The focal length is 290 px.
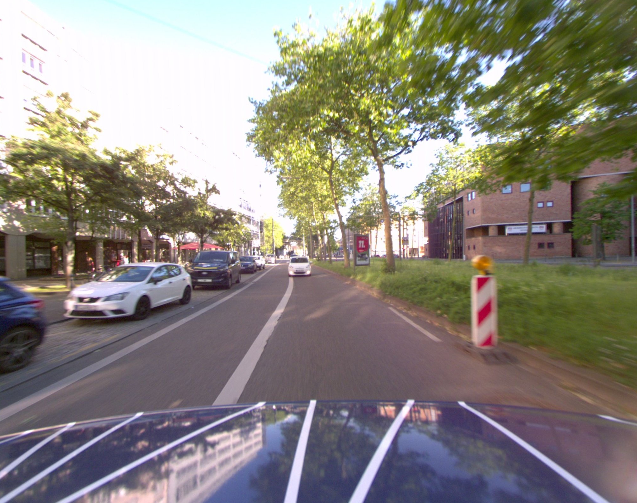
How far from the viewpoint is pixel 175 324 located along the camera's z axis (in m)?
7.47

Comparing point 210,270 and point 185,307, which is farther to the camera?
point 210,270

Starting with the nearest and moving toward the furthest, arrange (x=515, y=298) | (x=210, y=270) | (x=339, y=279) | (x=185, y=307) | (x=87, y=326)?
(x=515, y=298), (x=87, y=326), (x=185, y=307), (x=210, y=270), (x=339, y=279)

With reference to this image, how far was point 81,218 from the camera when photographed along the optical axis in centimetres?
2095

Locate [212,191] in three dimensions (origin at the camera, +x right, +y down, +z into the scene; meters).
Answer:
(-9.87, -5.52, 26.54)

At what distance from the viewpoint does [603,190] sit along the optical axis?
118ft

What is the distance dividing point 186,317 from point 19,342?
4.19m

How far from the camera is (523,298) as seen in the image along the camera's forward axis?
5.99 metres

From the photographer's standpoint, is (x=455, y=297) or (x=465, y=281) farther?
(x=465, y=281)

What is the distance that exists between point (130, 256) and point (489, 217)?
5482 centimetres

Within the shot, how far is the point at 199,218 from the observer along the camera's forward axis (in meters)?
24.3

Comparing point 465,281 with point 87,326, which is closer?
point 87,326

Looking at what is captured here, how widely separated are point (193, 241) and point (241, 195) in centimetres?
2231

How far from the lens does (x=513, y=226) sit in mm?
48843

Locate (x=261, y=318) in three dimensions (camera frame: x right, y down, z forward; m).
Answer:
(-1.57, 1.81, 7.78)

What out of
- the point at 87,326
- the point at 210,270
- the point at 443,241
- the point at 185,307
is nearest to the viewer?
the point at 87,326

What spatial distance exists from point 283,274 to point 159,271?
54.7 feet

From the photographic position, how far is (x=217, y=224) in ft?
85.2

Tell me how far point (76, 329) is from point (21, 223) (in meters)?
21.4

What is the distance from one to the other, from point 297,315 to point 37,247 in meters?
28.4

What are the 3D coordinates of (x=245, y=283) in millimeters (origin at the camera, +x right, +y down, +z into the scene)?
(-4666, 2006, 18096)

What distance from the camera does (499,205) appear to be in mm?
49422

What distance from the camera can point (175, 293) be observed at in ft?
29.1
